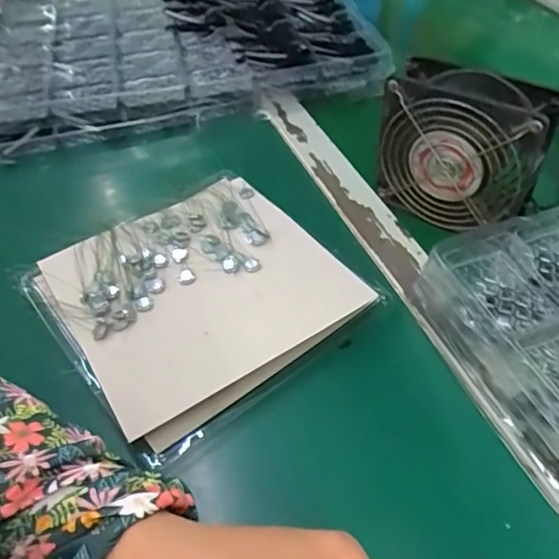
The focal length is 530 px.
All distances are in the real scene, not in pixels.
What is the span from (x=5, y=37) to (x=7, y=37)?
15mm

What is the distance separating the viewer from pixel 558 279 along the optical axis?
1.184 feet

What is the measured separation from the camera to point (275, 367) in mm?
350

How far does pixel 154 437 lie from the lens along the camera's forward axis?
314 mm

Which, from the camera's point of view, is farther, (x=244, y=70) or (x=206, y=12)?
(x=206, y=12)

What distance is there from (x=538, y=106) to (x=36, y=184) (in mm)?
459

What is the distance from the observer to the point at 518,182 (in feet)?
1.293

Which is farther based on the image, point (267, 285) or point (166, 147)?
point (166, 147)

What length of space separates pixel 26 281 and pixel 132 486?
247 mm

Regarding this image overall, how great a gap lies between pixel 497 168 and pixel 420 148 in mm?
61

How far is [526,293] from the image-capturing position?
35.4 centimetres

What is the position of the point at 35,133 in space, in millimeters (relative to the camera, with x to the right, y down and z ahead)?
(-250, -149, 549)

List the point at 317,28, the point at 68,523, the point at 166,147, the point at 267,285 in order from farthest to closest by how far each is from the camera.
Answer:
the point at 317,28 → the point at 166,147 → the point at 267,285 → the point at 68,523

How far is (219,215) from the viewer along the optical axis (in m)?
0.443

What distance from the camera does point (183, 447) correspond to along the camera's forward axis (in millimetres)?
315

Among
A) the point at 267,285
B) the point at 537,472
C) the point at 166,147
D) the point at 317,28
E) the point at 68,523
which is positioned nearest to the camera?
the point at 68,523

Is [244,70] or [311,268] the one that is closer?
[311,268]

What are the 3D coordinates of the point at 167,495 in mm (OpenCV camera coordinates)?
(-50, 96, 231)

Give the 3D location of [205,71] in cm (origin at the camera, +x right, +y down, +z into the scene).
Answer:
(-8.5, -23.5, 61.8)

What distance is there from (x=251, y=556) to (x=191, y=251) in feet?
0.838

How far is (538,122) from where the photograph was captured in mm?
365

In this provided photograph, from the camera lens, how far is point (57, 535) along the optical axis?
0.721 ft

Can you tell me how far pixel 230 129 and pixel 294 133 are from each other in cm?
7.5
